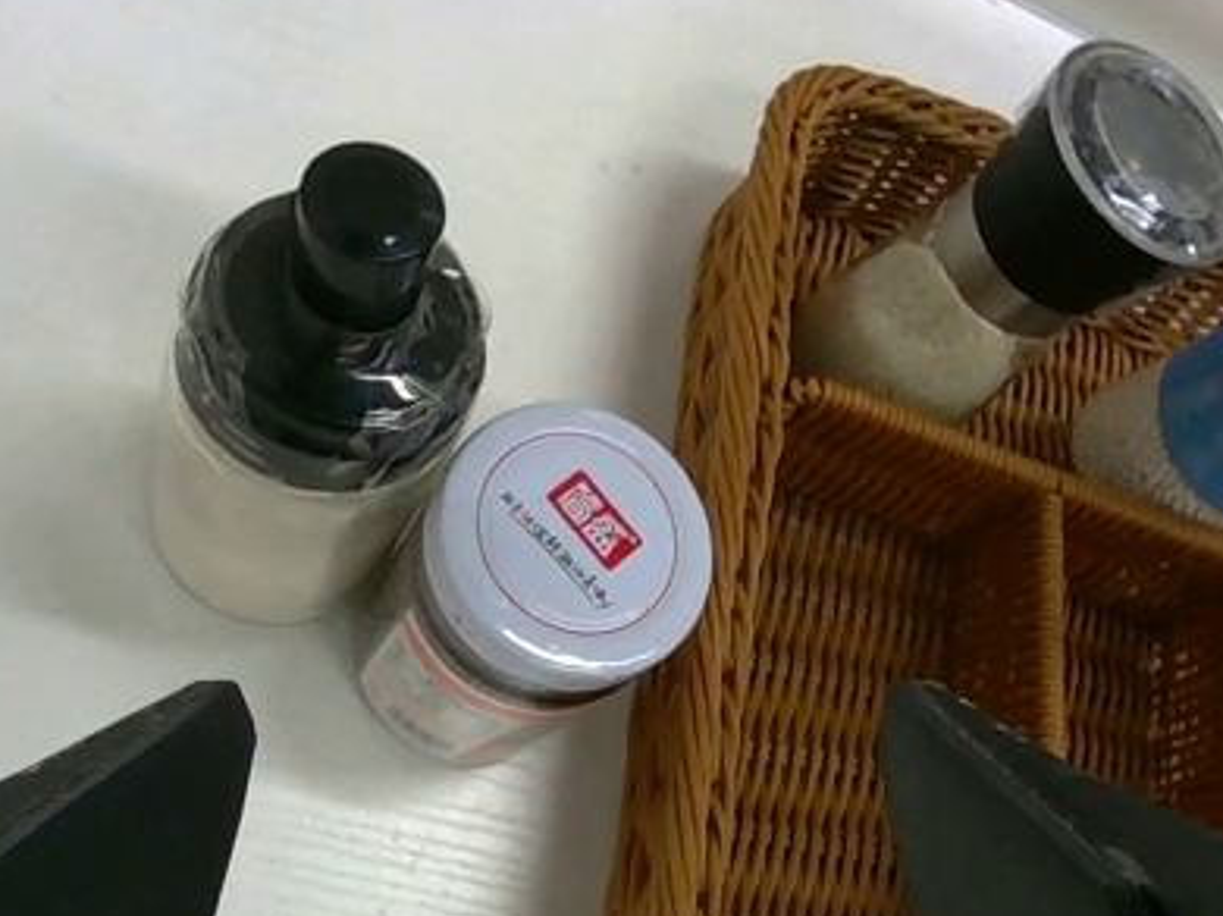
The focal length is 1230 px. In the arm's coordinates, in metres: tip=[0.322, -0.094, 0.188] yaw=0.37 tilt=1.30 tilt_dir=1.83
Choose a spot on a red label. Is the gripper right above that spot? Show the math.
Red label: pixel (581, 503)
Going straight down, the gripper lands at: (301, 898)
Error right in the image ≈ 0.035 m
Error up in the image ≈ 0.070 m
Image right, in the arm's axes = (cos(yaw), sin(yaw)) = (cos(0.37), sin(0.37)) = (0.932, 0.362)
Image up, in the arm's axes = (-sin(yaw), cos(yaw)) = (-0.362, 0.932)
Move = error right × image right + error up × image up = 0.035 × (0.932, 0.362) + 0.070 × (-0.362, 0.932) = (0.007, 0.078) m
Goal = tip + move = (0.322, -0.094) + (0.007, 0.078) = (0.329, -0.016) m
Length of the move = √(0.007² + 0.078²) = 0.078 m
Lined up (within 0.02 m)? 0.078 ≥ 0.02, so no
